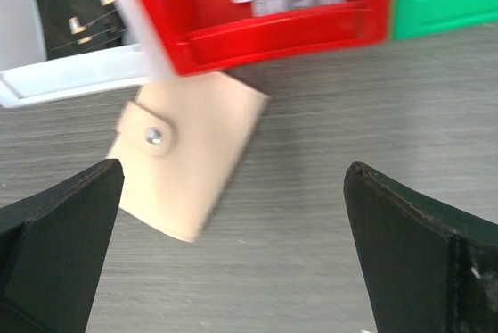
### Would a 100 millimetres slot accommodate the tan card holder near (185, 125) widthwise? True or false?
true

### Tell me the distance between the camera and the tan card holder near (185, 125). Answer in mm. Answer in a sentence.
Along the camera's viewing axis, the tan card holder near (185, 125) is 234 millimetres out.

